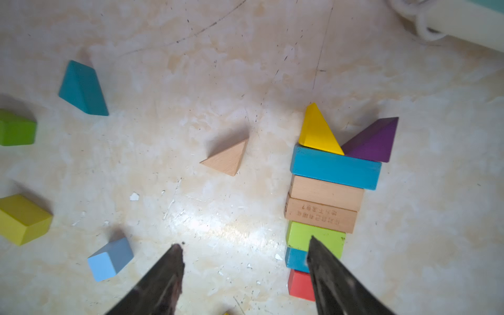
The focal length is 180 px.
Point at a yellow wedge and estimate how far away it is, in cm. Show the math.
Location: (316, 131)
Edge pixels: (300, 144), (329, 128)
Size in pixels = √((329 − 300)² + (144 − 128)²) = 33 px
Real size ≈ 3.2 cm
Depth = focal length × real size ÷ size in pixels = 180 × 3.2 ÷ 33 = 17.5 cm
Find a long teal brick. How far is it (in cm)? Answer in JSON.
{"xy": [335, 171], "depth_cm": 19.0}
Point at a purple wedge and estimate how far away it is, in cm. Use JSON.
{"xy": [376, 141], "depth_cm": 17.4}
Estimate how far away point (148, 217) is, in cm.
23.3
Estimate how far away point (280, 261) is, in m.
0.222
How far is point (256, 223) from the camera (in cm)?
22.0
